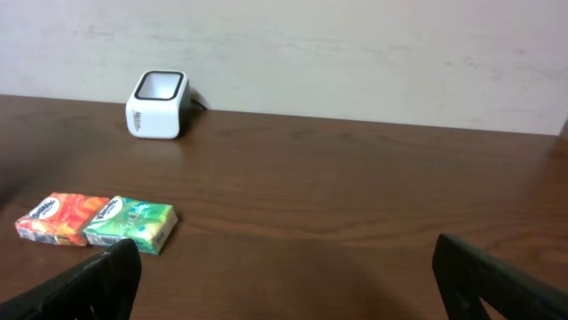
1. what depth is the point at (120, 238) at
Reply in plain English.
The camera is separated from the point at (120, 238) by 0.272 m.
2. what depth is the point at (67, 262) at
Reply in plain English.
The camera is separated from the point at (67, 262) by 0.277 m.
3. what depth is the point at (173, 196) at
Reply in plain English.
The camera is separated from the point at (173, 196) by 0.368 m.
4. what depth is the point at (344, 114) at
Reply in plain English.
The camera is separated from the point at (344, 114) by 0.588 m.
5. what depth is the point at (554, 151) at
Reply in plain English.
The camera is separated from the point at (554, 151) by 0.517 m.
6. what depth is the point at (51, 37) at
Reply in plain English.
The camera is separated from the point at (51, 37) by 0.549 m.
